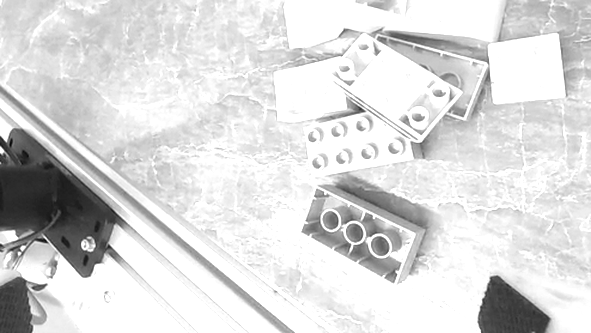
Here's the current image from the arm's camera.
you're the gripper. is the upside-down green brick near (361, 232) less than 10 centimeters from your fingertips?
No

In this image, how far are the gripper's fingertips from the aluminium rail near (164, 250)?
Approx. 30.9 centimeters

